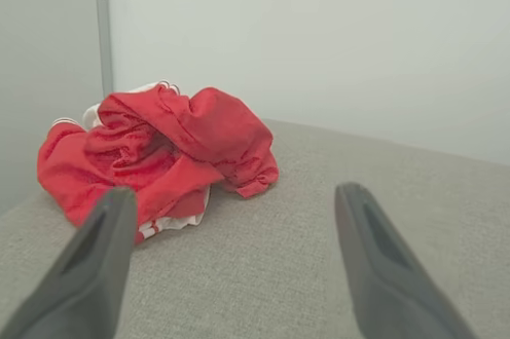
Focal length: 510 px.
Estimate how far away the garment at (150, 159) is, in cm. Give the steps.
Actual size ≈ 17.8 cm
Endpoints: (47, 193), (264, 124)
Apparent size = √((264 − 47)² + (193 − 124)²) = 228 px
Distance = focal length × actual size / apparent size = 510 × 17.8 / 228 = 39.8 cm
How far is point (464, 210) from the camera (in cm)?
41.9
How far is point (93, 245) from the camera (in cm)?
8.8
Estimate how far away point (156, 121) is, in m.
0.350
